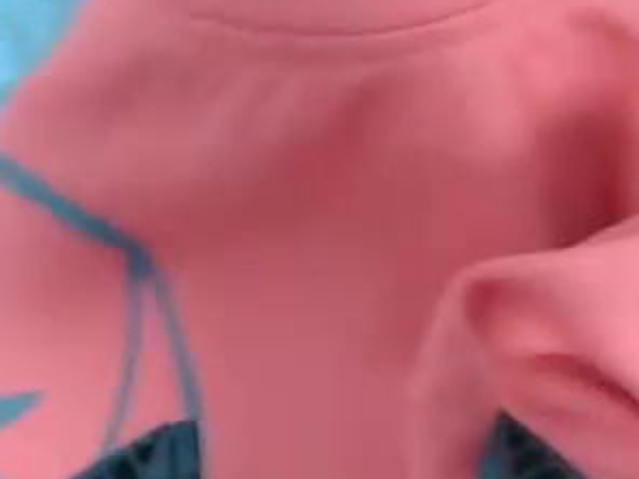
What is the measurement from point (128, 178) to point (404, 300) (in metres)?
0.052

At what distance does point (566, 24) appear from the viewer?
15.2cm

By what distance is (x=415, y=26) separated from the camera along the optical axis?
15.2 centimetres

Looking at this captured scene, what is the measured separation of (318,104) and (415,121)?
15mm

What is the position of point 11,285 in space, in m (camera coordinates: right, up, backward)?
(-0.055, -0.008, -0.171)

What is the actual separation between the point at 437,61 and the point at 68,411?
0.285 feet

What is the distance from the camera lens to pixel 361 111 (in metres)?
0.154

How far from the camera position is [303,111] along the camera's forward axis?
0.154m

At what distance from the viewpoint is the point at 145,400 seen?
0.554 feet

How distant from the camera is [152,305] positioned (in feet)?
0.558

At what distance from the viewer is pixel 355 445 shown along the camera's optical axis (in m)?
0.165

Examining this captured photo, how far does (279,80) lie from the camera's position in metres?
0.155

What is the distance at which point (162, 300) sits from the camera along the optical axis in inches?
6.64

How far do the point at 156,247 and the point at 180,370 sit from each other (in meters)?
0.022

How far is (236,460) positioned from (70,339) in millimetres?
37

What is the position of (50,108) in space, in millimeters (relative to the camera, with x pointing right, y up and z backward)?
(-48, 23, -172)

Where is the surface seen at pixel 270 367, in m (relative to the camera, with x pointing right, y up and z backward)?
(-0.008, -0.021, -0.161)

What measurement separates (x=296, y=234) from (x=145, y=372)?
0.127 feet
